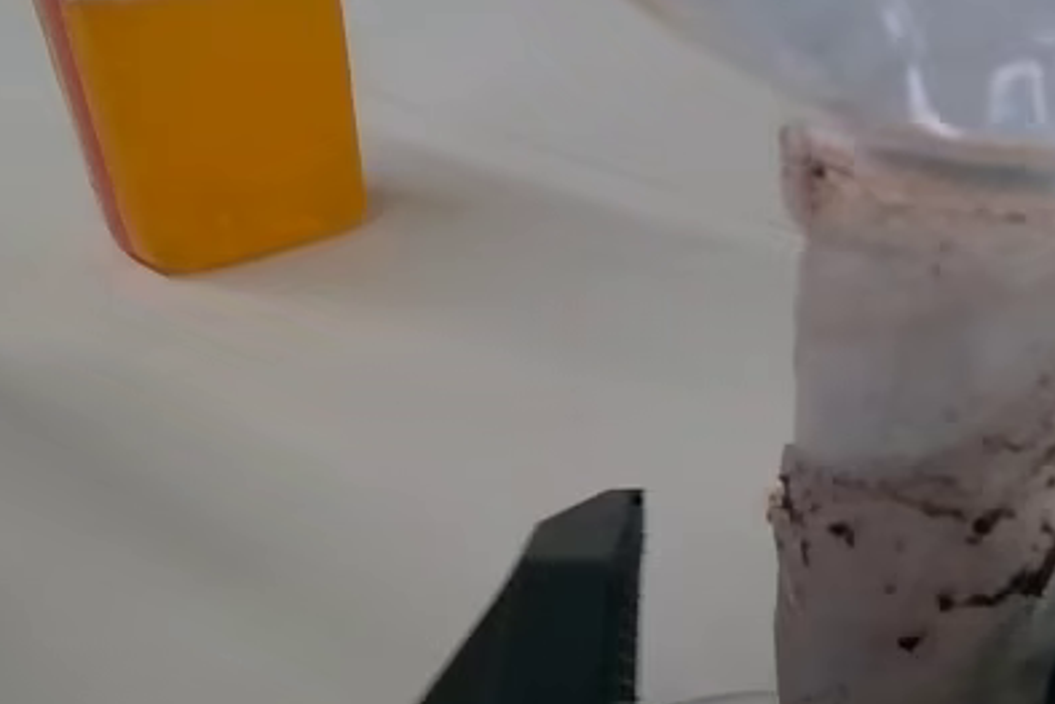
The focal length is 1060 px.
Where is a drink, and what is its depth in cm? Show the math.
Pixel: (215, 76)
Edge pixels: (92, 131), (350, 100)
Span in pixels = sqrt((350 - 92)**2 + (131 - 100)**2) = 260 px
Physical span ~ 5.5 cm
Depth = focal length * physical span / span in pixels = 1060 * 5.5 / 260 = 22.4 cm
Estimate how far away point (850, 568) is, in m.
0.064
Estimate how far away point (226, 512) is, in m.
0.164
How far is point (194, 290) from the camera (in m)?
0.238
